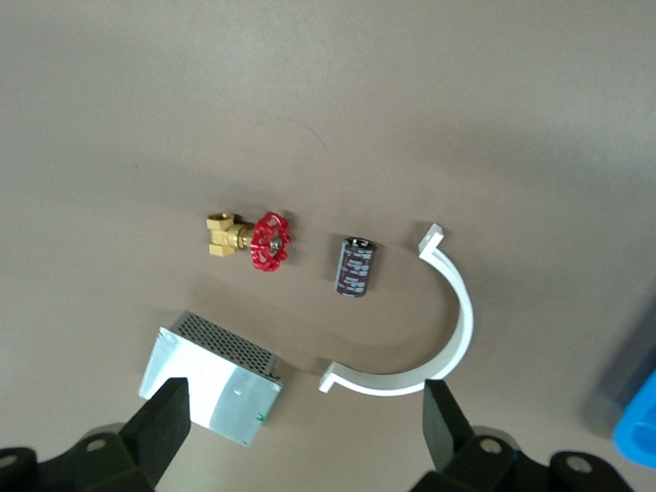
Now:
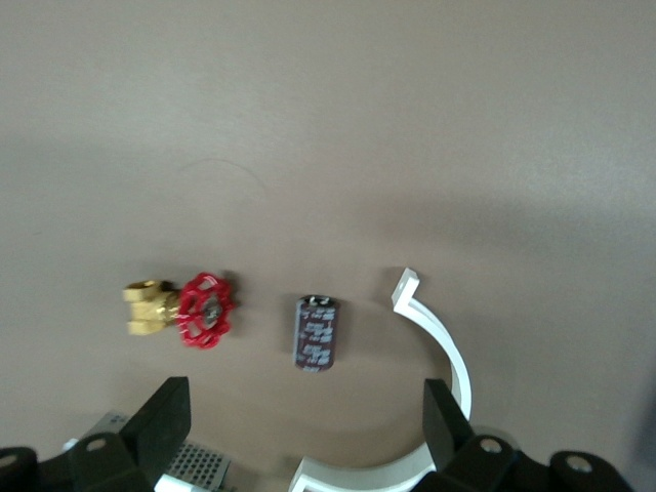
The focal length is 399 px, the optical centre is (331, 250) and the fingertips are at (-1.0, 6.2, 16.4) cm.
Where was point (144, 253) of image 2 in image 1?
[221, 190]
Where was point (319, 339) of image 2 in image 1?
[358, 273]
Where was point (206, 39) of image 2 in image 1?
[286, 12]
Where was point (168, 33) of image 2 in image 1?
[254, 4]
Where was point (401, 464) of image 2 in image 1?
[409, 374]
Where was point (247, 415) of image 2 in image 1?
[293, 325]
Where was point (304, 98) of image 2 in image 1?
[364, 72]
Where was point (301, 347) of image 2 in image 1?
[343, 278]
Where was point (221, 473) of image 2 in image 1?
[270, 366]
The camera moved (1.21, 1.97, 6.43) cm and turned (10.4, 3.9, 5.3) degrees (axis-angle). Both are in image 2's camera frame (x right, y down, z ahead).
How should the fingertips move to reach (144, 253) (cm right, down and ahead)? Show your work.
In image 1: (221, 190)
Lens distortion: small
Corrected for the turn = (221, 190) rotated by (-10.4, -3.9, -5.3) degrees = (190, 274)
Disparity in x = 190 - 144 = 46 px
Pixels from centre = 190 - 331 = -141 px
Depth = (focal length * move right - pixels from centre * move ahead) / disparity = (399 * 1.21 - (-141) * 6.43) / 46 = (482.79 - (-906.63)) / 46 = 1389.42 / 46 = 30.2 cm
Right of the camera ~ -14.3 cm
Down from the camera ~ 0.3 cm
From the fingertips = (right, down, depth) - fingertips = (-14.3, 0.3, 30.2) - (-1.0, 6.2, 16.4) = (-13.3, -5.9, 13.8) cm
If I closed now, would that point be between the fingertips? no
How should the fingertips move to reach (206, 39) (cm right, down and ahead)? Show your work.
In image 1: (286, 12)
Lens distortion: small
Corrected for the turn = (286, 12) rotated by (-10.4, -3.9, -5.3) degrees = (246, 105)
Disparity in y = 105 - 39 = 66 px
Pixels from centre = 105 - 250 = -145 px
Depth = (focal length * move down - pixels from centre * move ahead) / disparity = (399 * 1.97 - (-145) * 6.43) / 66 = (786.03 - (-932.35)) / 66 = 1718.38 / 66 = 26.0 cm
Right of the camera ~ -8.3 cm
Down from the camera ~ -13.9 cm
From the fingertips = (right, down, depth) - fingertips = (-8.3, -13.9, 26.0) - (-1.0, 6.2, 16.4) = (-7.3, -20.1, 9.6) cm
If I closed now, would that point be between the fingertips? no
